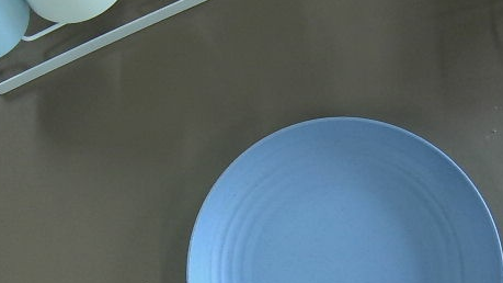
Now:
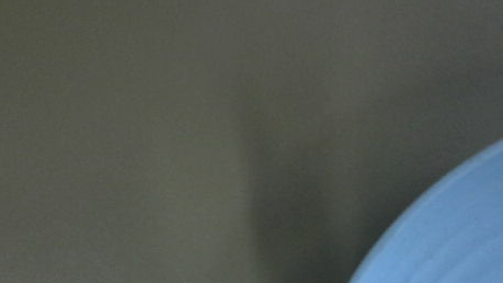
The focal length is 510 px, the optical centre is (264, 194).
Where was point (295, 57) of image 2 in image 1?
[251, 87]
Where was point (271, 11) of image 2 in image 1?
[243, 69]
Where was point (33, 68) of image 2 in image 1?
[149, 84]
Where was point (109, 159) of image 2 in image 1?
[173, 120]
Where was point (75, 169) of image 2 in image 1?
[159, 123]
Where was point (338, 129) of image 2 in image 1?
[265, 115]
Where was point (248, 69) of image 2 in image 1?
[232, 90]
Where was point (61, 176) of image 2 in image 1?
[154, 125]
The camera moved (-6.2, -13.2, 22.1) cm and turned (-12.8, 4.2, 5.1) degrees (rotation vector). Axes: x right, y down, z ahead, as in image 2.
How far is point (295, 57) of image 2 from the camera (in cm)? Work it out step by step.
Same point in image 1: (251, 87)
Lens distortion: small
With the camera's turn undone = (251, 87) rotated by (12.8, -4.2, -5.1) degrees = (195, -37)
Disparity in x = 195 − 295 = -100 px
Pixels from centre = 195 − 264 = -69 px
Depth = (focal length × move right − pixels from centre × move ahead) ÷ disparity = (510 × (-6.2) − (-69) × 22.1) ÷ (-100) = (-3162 − (-1524.9)) ÷ (-100) = -1637.1 ÷ (-100) = 16.4 cm
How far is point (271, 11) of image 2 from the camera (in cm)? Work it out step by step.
Same point in image 1: (243, 69)
Lens distortion: small
With the camera's turn undone = (243, 69) rotated by (12.8, -4.2, -5.1) degrees = (184, -58)
Disparity in x = 184 − 271 = -87 px
Pixels from centre = 184 − 264 = -80 px
Depth = (focal length × move right − pixels from centre × move ahead) ÷ disparity = (510 × (-6.2) − (-80) × 22.1) ÷ (-87) = (-3162 − (-1768)) ÷ (-87) = -1394 ÷ (-87) = 16.0 cm
